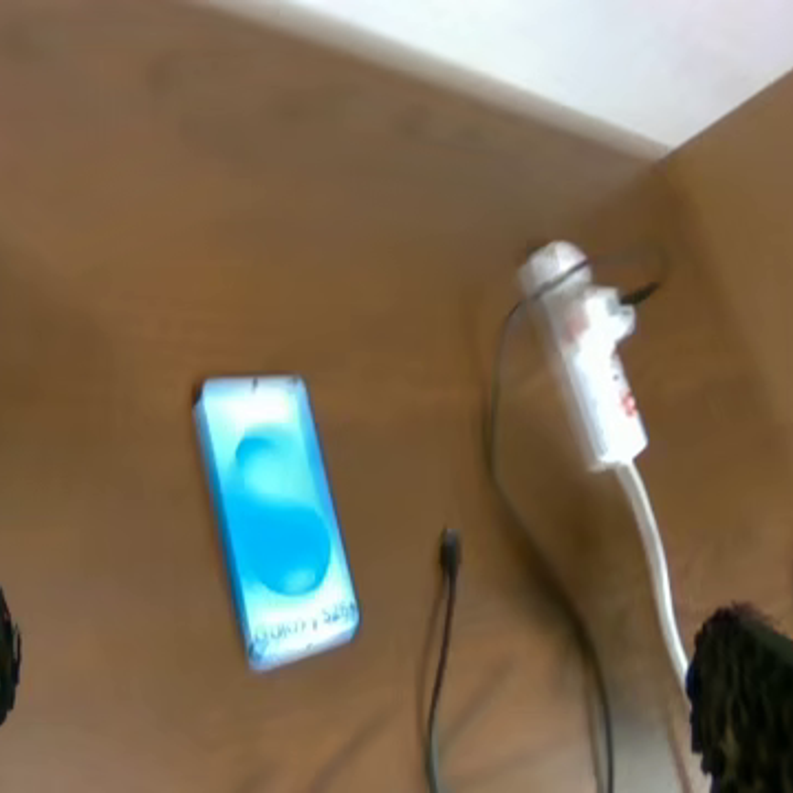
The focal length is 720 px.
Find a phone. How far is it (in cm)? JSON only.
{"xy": [289, 569], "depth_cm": 40.3}
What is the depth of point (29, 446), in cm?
35.0
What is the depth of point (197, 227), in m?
0.462
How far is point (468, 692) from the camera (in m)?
0.464
